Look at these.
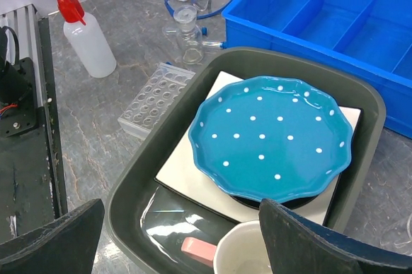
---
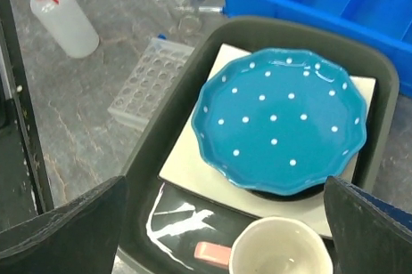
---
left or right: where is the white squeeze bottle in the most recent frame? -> left
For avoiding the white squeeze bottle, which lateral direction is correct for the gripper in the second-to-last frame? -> right
